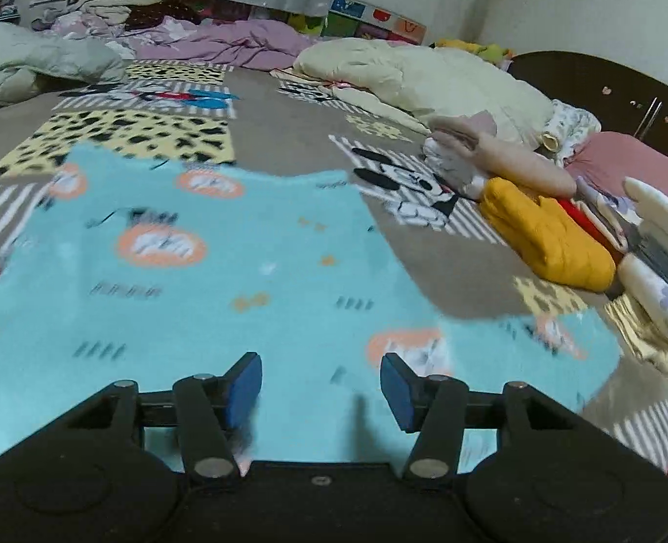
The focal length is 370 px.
Out of the cream duvet near <418, 80> and the patterned bed cover near <457, 251>, closest to the camera is the patterned bed cover.
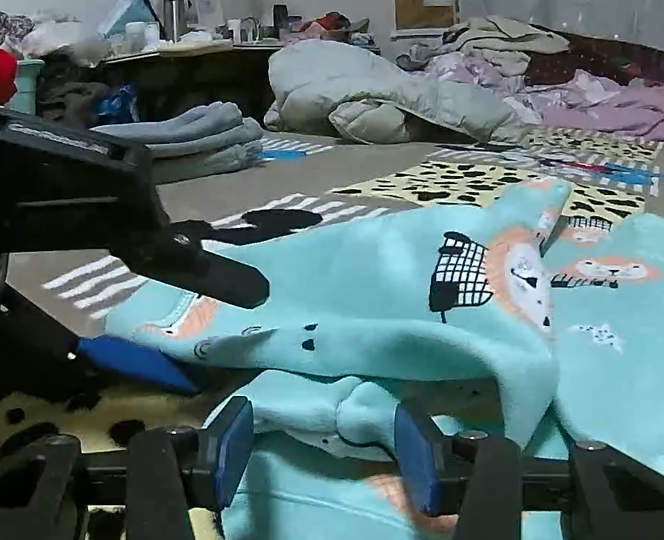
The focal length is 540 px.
Out of the blanket near <645, 360> and the spot at pixel <406, 431>, closest to the camera is the spot at pixel <406, 431>.
